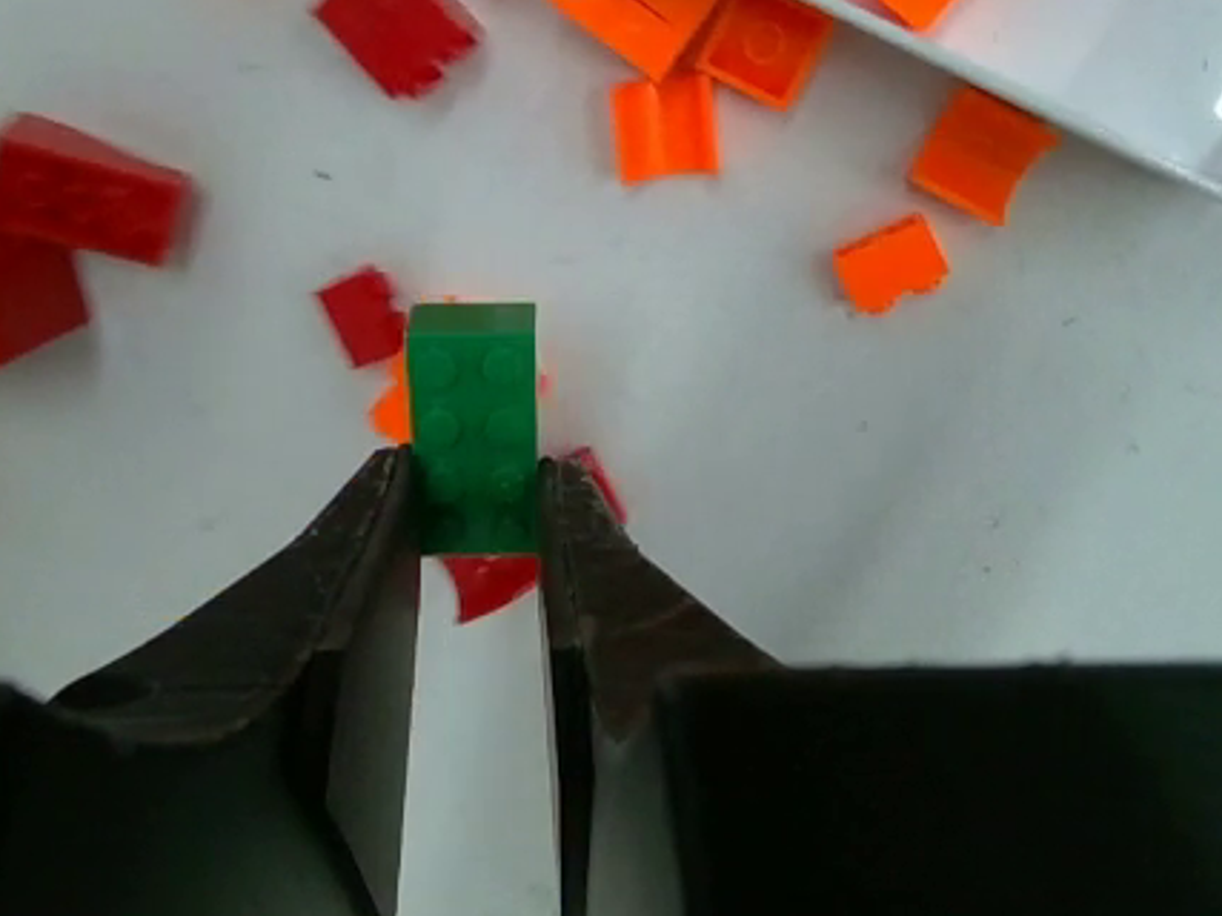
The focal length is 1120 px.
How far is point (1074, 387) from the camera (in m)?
0.185
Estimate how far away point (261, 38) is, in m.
0.192
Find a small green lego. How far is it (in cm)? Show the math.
Location: (473, 405)
Edge pixels: (472, 304), (472, 553)
Size in the image = 553 - 304 = 249 px
Actual size ≈ 3.2 cm
Depth = focal length × actual size / size in the image = 1120 × 3.2 / 249 = 14.4 cm
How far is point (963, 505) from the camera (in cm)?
19.4
